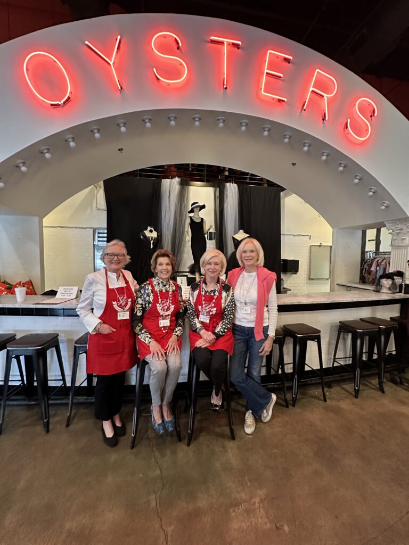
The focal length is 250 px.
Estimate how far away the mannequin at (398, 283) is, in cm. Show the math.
Edge pixels: (396, 270), (397, 293)
Physical span ≈ 29.2 cm
Apparent span = √((397 - 396)² + (293 - 270)²) = 23 px
Distance from the camera = focal length × physical span / apparent span = 250 × 29.2 / 23 = 317.4 cm
